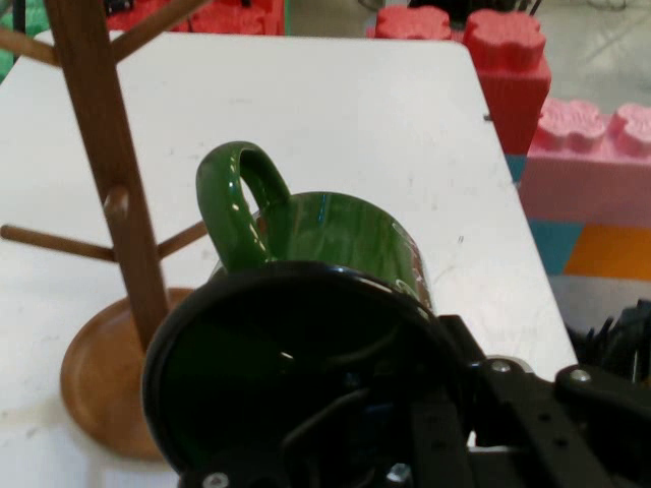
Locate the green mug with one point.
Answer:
[327,264]

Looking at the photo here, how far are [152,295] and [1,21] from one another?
0.82m

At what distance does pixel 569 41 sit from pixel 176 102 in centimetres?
185.6

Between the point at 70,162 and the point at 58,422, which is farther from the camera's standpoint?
the point at 70,162

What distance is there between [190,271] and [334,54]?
0.42 m

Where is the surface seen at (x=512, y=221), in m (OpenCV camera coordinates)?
(0.185, -0.022, 0.613)

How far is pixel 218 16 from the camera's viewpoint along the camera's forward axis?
1.03 m

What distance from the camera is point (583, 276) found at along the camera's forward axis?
1332 millimetres

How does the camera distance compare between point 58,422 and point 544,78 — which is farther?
point 544,78

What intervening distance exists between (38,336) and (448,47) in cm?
64.2

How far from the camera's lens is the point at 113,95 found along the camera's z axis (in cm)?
28.2

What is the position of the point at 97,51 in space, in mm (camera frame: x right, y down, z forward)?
(-98, -83, 267)

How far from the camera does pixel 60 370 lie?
0.48 m

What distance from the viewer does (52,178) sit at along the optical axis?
64.3cm

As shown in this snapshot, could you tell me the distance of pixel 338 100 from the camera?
76.1cm

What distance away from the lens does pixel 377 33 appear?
101.0 centimetres

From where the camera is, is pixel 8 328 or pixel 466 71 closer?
pixel 8 328

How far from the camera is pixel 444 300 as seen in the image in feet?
1.77
